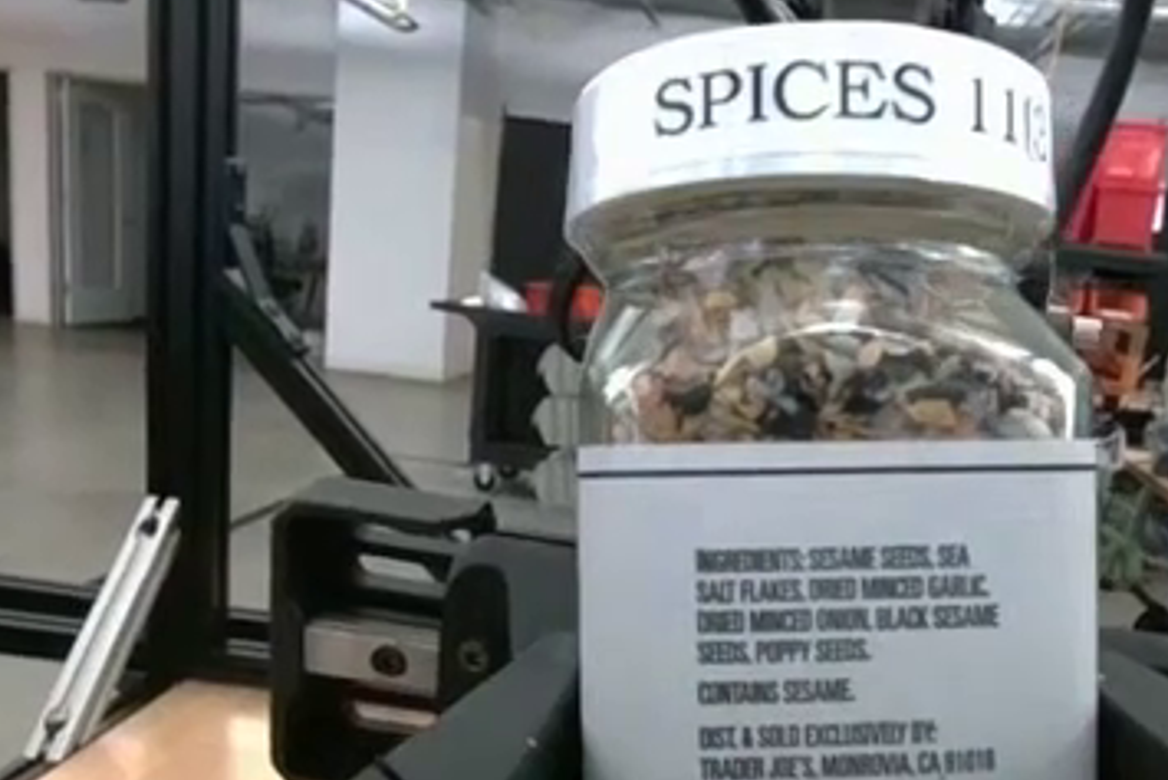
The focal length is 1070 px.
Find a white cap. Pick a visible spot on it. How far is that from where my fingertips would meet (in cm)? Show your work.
Where the fingertips would meet: at (813, 672), depth ≈ 10.9 cm
White cap: at (804, 106), depth ≈ 8.0 cm
Ahead = object depth - fingertip depth = 8.0 - 10.9 = -2.9 cm
Right of the fingertips ≈ -0.3 cm
Down from the fingertips ≈ -4.7 cm
Distance = √(ahead² + right² + down²) = √((-2.9)² + (-0.3)² + (-4.7)²) = 5.5 cm
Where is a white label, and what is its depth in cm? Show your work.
Position in the image: (840, 590)
Edge pixels: (586, 765), (1093, 759)
Apparent size = √((1093 - 586)² + (765 - 759)²) = 507 px
True size ≈ 3.9 cm
Depth = focal length · true size / apparent size = 1070 · 3.9 / 507 = 8.2 cm
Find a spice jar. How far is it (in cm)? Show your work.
Position in the image: (811, 205)
Edge pixels: (570, 236), (1051, 228)
Apparent size = √((1051 - 570)² + (236 - 228)²) = 481 px
True size ≈ 4.0 cm
Depth = focal length · true size / apparent size = 1070 · 4.0 / 481 = 8.9 cm
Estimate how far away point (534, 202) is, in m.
4.319
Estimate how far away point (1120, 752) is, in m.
0.086
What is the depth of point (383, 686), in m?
0.181
